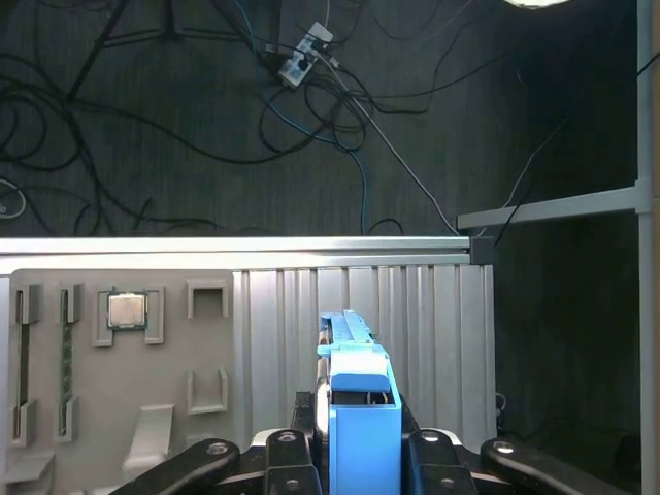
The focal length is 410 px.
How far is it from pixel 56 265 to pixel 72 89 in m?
0.944

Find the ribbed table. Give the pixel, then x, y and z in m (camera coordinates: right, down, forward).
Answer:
(432,330), at (0.130, 0.099, 0.520)

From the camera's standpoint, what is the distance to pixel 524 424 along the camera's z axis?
1.550m

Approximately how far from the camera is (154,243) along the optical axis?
16.73 inches

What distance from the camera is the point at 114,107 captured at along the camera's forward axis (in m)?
1.130

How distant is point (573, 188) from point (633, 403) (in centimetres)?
96.1

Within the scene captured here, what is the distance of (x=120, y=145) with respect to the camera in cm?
113.2

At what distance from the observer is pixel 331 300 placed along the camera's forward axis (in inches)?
18.95

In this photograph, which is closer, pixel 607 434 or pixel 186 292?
pixel 186 292

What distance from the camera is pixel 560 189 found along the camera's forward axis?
5.119 feet

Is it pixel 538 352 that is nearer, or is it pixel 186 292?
pixel 186 292

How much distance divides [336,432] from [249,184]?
117.3cm

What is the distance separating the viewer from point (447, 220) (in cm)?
142.6

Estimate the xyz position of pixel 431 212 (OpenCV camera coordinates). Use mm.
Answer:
(350, -137, 1413)

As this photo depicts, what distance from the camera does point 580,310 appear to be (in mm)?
1639

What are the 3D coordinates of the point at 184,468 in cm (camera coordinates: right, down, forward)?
(-3.5, 5.2, 9.7)

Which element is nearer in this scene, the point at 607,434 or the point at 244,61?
the point at 244,61

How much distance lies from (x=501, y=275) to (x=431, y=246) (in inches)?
44.65
